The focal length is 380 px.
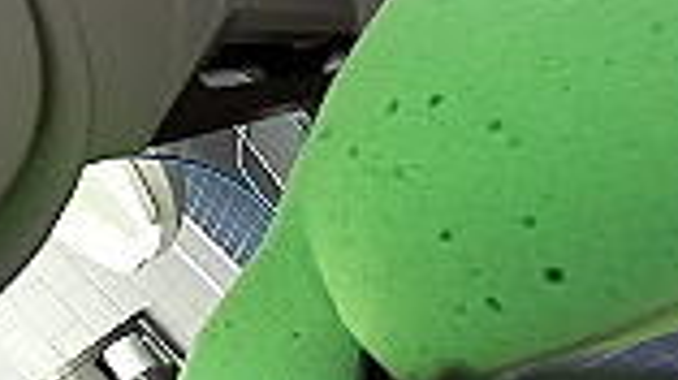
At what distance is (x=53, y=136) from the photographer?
9.3cm

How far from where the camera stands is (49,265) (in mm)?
943

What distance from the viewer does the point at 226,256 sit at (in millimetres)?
1117

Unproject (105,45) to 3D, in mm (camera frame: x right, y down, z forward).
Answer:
(-77, -48, 124)

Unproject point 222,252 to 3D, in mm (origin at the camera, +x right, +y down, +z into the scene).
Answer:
(-346, 186, 1112)

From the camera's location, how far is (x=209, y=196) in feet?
3.653

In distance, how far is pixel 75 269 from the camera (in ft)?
3.157

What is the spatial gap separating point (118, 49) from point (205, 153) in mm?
942

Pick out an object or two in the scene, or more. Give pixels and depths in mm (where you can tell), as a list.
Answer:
- blue gridded floor (226, 205): 1090 mm
- sponge (503, 183)

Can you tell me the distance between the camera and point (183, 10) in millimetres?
146

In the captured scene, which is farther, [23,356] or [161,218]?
[23,356]

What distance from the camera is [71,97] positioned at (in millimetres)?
96

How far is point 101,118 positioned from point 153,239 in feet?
1.994

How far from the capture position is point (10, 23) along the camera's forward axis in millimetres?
83

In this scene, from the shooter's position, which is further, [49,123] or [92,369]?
[92,369]

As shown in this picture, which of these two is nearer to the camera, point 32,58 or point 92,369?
point 32,58
